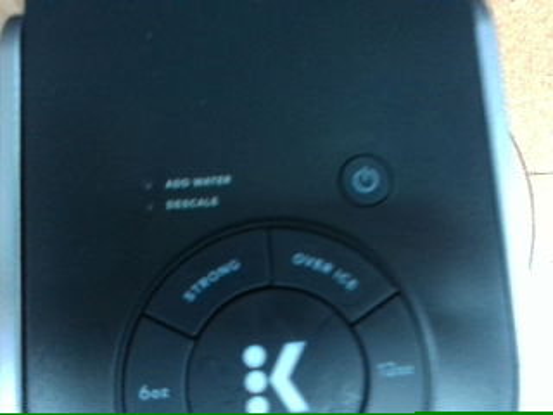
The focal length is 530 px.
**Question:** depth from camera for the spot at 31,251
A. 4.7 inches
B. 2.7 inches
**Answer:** A.

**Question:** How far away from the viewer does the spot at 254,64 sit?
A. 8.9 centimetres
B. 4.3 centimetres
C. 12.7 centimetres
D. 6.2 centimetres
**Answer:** C.

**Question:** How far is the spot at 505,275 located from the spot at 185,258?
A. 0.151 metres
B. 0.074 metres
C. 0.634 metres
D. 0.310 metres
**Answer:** B.

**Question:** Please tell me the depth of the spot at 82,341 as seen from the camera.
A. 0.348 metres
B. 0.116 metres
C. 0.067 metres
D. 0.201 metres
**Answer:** B.

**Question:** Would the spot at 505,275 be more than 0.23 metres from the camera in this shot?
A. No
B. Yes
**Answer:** A.

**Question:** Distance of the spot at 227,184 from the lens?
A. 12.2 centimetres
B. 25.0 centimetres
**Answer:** A.

